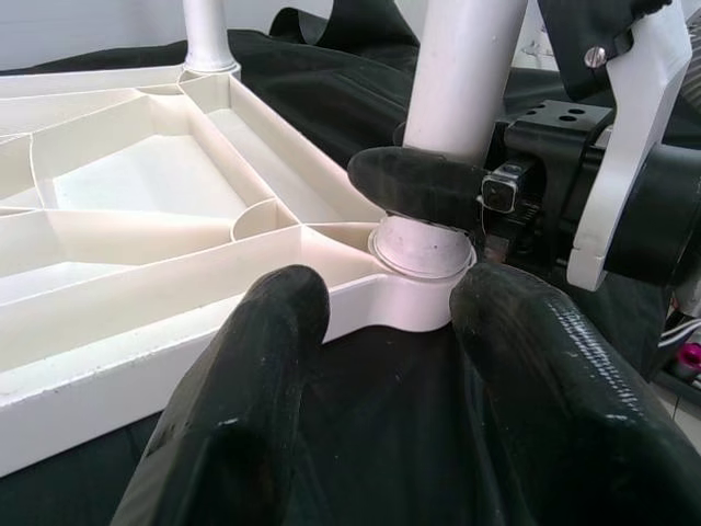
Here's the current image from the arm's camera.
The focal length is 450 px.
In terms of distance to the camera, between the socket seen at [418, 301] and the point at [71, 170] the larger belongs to the point at [71, 170].
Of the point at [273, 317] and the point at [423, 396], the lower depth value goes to the point at [273, 317].
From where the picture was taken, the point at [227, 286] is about 18.6 centimetres away.
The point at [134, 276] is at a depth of 16.8 centimetres.
